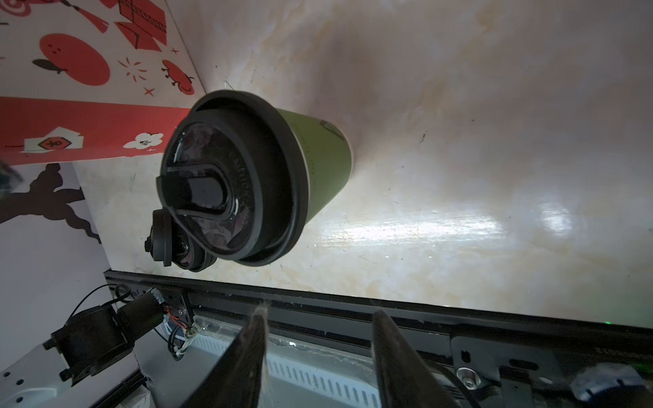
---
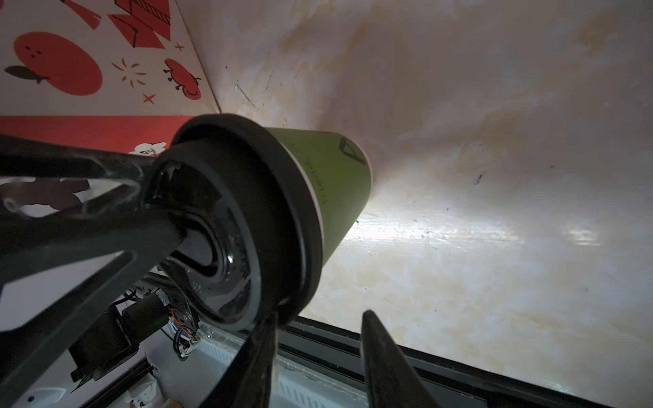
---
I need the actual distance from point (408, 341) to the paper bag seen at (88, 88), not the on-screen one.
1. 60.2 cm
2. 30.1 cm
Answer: 2
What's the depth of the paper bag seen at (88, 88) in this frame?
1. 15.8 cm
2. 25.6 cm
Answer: 1
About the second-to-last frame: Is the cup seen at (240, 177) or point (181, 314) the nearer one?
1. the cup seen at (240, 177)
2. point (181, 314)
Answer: 1
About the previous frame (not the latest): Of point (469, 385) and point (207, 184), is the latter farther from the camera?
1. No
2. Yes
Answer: 1
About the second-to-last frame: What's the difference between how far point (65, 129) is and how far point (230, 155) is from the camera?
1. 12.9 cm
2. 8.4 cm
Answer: 2
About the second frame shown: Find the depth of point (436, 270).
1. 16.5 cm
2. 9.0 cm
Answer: 1
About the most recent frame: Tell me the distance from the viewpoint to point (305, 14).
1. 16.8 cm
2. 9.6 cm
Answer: 1
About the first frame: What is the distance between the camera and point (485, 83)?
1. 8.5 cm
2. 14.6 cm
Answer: 2
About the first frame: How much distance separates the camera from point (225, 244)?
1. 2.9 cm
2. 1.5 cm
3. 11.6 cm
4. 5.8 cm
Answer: 3
